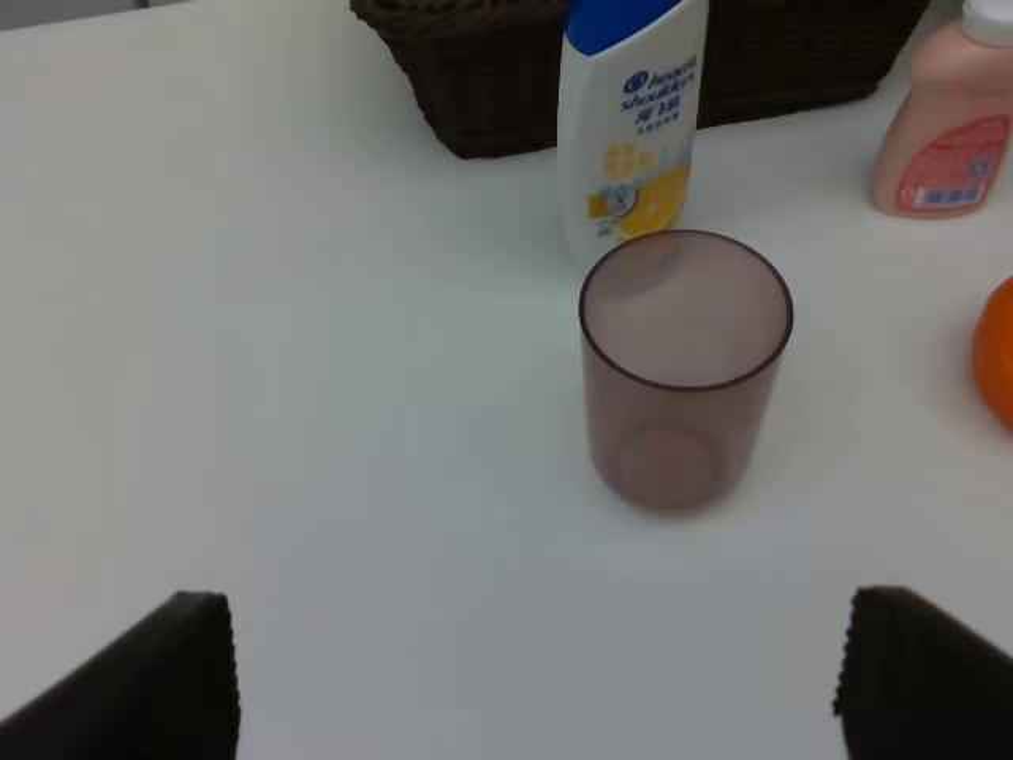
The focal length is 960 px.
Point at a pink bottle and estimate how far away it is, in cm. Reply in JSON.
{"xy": [947, 141], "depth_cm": 43.8}
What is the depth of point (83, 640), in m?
0.370
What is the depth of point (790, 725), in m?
0.339
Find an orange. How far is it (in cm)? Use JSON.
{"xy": [993, 339], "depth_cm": 39.0}
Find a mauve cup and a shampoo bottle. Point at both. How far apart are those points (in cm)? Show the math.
Mauve cup: pixel (687, 312), depth ≈ 36.1 cm
Shampoo bottle: pixel (630, 51), depth ≈ 34.3 cm
Difference across the image ≈ 9.4 cm
Depth difference = 36.1 - 34.3 = 1.8 cm
Distance = √(difference across the image² + depth difference²) = √(9.4² + 1.8²) = 9.6 cm
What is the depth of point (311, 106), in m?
0.549
